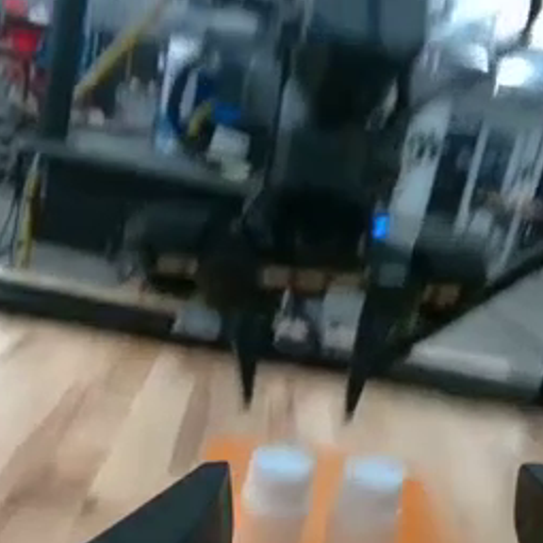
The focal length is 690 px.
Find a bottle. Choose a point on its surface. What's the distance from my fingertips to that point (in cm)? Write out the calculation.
Where the fingertips would meet: at (379, 493), depth ≈ 11.0 cm
Bottle: at (363, 522), depth ≈ 39.5 cm
Ahead = object depth - fingertip depth = 39.5 - 11.0 = 28.5 cm
Right of the fingertips ≈ 1.7 cm
Down from the fingertips ≈ 6.7 cm
Total distance = √(ahead² + right² + down²) = √(28.5² + 1.7² + 6.7²) = 29.3 cm
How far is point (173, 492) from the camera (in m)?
0.093
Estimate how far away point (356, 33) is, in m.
0.302
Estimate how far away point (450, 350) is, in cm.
85.4
